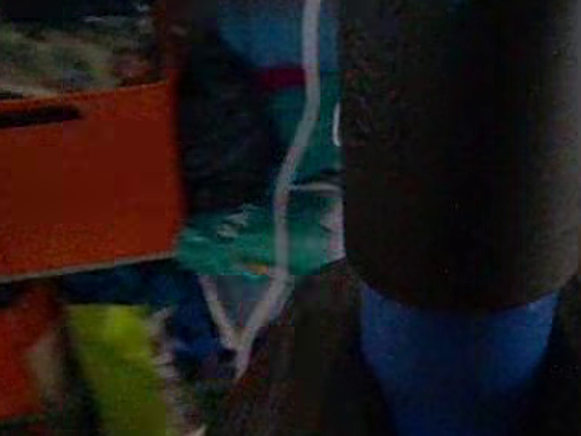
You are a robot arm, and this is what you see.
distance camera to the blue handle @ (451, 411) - 6.4 cm.
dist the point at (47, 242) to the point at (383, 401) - 73.3 cm.
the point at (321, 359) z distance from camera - 6.5 cm.
